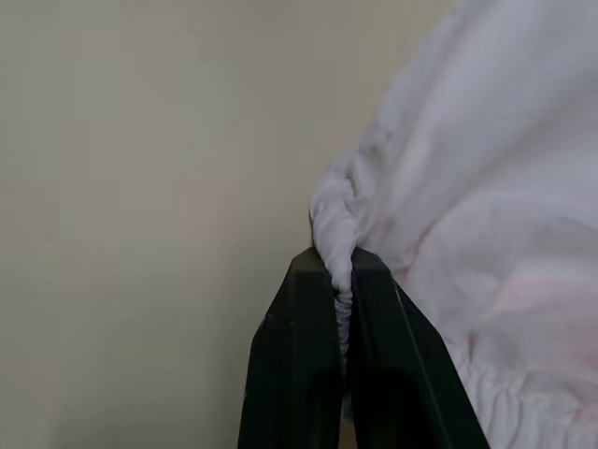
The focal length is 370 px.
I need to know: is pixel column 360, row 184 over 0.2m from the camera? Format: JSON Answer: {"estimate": false}
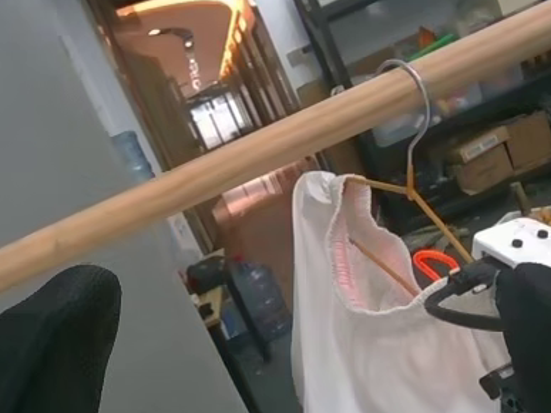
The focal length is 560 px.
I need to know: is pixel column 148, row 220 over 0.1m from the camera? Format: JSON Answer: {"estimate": true}
